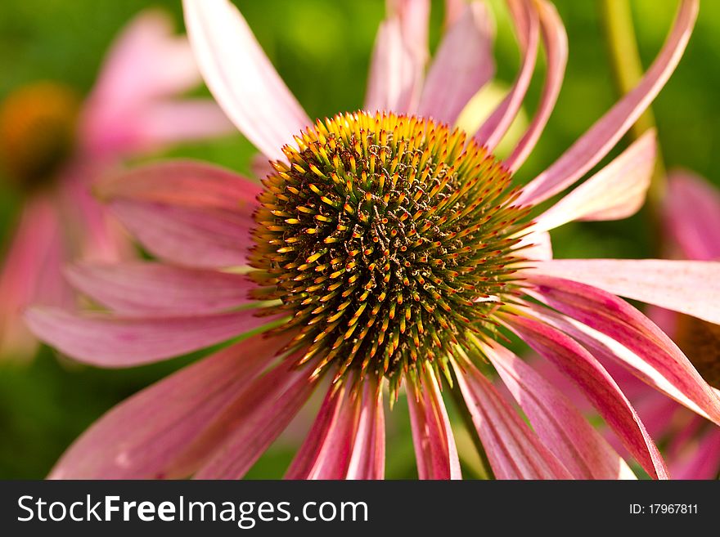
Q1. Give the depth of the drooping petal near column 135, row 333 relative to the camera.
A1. The depth is 6.0 inches.

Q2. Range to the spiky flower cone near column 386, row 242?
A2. Roughly 5.5 inches.

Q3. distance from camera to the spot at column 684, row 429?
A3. Roughly 6.1 inches from the viewpoint.

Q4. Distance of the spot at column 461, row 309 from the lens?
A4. That's 5.6 inches.

